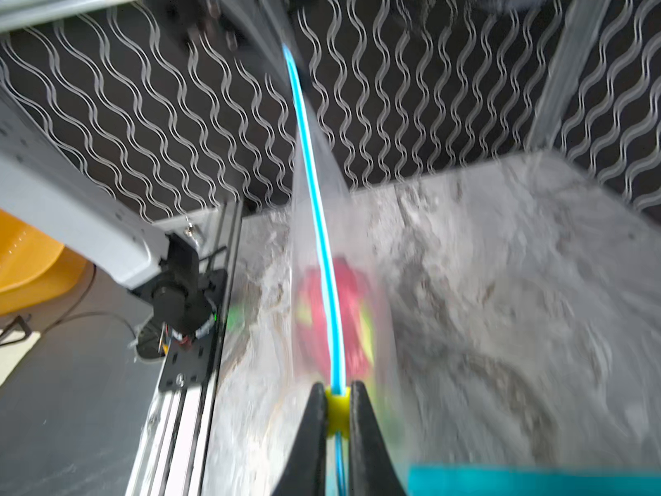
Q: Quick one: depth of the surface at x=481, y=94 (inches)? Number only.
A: 23.0
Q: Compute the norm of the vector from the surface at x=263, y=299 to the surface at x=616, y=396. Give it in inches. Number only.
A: 18.6
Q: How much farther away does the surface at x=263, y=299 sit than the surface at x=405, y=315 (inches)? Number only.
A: 2.4
